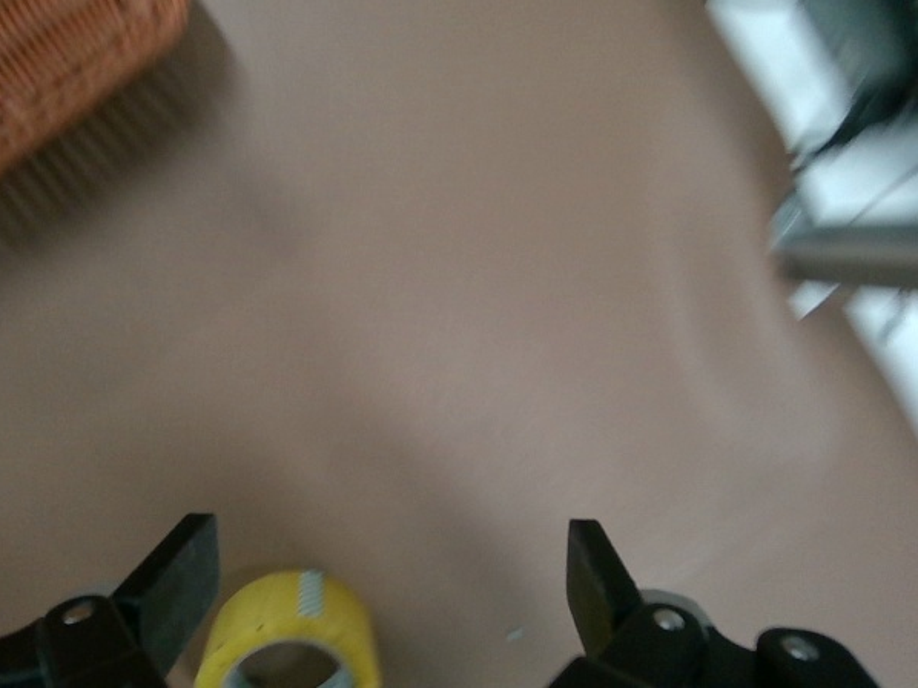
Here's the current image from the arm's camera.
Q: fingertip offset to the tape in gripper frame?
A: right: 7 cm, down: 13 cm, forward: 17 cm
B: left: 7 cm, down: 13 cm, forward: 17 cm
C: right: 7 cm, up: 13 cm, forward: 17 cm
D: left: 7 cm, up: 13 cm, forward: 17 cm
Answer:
B: left: 7 cm, down: 13 cm, forward: 17 cm
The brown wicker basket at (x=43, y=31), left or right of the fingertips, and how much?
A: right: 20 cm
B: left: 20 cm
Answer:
B: left: 20 cm
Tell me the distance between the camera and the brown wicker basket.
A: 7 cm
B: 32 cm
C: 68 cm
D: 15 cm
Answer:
B: 32 cm
